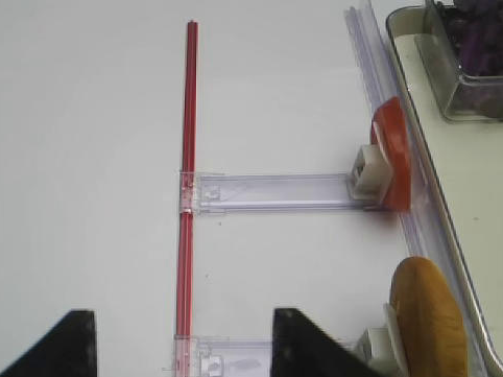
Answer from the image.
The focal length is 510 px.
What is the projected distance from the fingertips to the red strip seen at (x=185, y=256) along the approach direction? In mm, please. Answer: About 242 millimetres.
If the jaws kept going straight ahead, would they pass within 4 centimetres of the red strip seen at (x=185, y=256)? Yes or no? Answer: No.
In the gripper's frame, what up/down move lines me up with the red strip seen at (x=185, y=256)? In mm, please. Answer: Down by 89 millimetres.
